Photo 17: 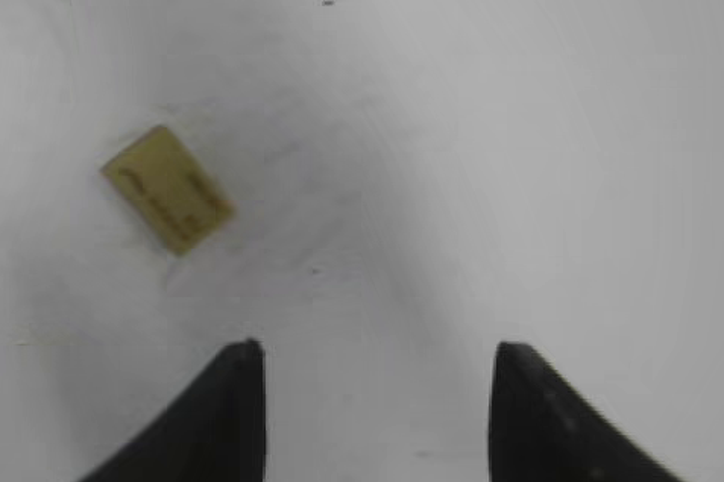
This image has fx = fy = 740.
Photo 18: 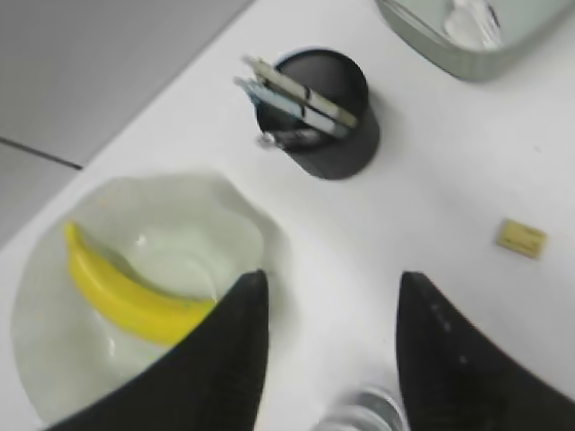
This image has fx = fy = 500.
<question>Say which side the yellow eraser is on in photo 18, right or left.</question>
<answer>right</answer>
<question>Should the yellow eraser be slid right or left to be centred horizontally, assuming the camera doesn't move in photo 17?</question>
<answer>right</answer>
